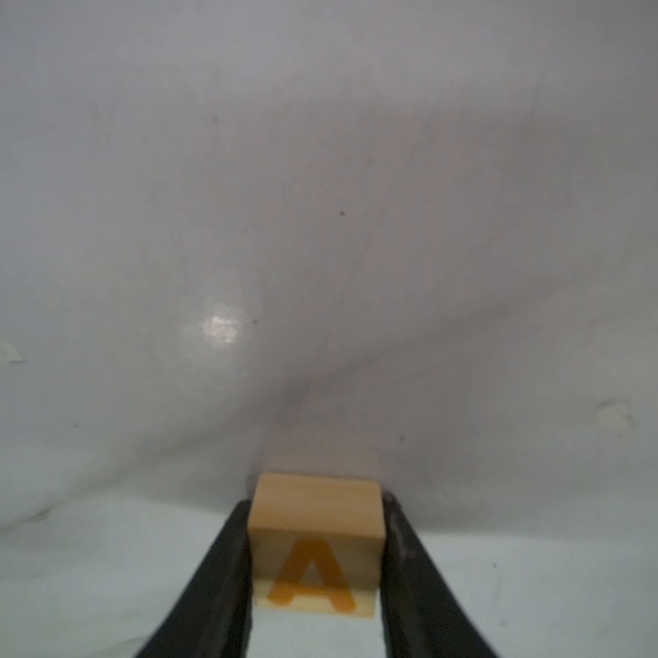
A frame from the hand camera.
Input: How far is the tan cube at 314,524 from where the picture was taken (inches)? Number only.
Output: 3.2
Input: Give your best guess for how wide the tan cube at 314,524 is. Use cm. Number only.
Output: 2.9
